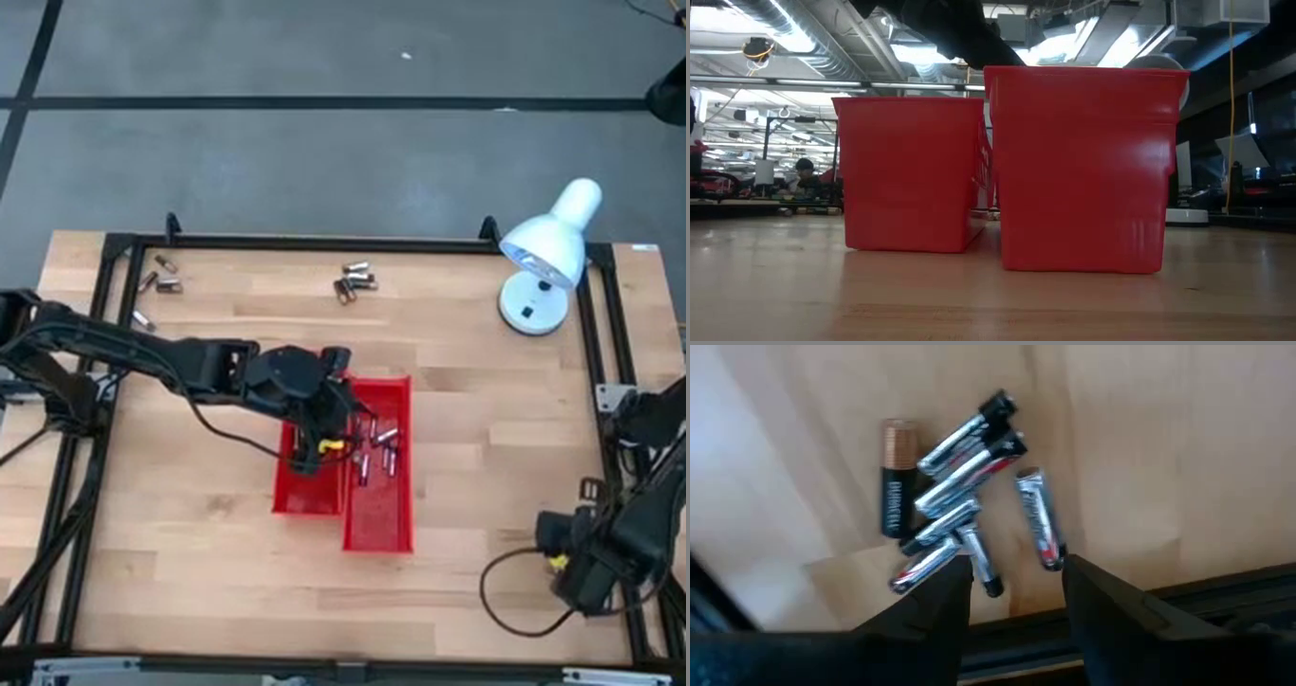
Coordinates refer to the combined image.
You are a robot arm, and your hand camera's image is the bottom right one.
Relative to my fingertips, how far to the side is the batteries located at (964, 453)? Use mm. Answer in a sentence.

Centering the tool tip on the batteries located at (964, 453) calls for a sideways translation of 21 millimeters left.

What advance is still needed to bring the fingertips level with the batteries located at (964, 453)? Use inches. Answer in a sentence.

Counting only the direction the gripper points, the batteries located at (964, 453) is ahead of the jaw tips by 0.9 inches.

